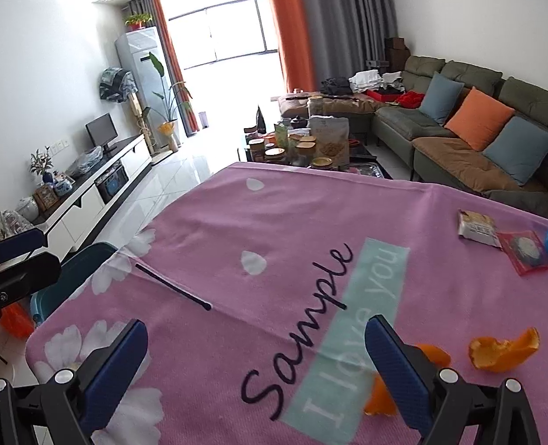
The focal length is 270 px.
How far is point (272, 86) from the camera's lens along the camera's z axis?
150.61 inches

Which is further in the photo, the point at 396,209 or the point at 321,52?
the point at 321,52

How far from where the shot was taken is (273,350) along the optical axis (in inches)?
7.22

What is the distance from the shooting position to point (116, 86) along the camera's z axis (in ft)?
7.854

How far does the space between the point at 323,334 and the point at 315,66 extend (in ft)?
12.232

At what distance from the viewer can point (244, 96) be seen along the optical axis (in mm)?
3922

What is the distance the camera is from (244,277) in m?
0.249

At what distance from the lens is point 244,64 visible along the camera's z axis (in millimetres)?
3635

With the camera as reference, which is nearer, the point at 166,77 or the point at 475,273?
the point at 475,273

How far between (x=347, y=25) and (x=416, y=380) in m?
3.925

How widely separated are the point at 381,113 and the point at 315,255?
2.090 m

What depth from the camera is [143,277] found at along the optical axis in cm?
26.1

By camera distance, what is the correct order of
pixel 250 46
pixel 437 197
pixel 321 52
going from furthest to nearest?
pixel 250 46 → pixel 321 52 → pixel 437 197

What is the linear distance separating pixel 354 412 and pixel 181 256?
0.763 feet

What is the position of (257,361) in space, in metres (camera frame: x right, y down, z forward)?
(-0.011, 0.101, 0.177)

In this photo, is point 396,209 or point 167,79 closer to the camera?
point 396,209

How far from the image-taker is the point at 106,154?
2.244 m

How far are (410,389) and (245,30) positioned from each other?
4.402 m

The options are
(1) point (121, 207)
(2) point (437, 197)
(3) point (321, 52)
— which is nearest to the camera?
(2) point (437, 197)

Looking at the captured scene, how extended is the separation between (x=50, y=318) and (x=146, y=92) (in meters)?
3.328

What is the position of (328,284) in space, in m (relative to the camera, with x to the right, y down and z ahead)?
(0.048, 0.054, 0.230)

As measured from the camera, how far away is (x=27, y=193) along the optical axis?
4.534 ft

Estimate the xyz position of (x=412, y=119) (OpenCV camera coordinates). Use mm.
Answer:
(1036, -784, 1706)
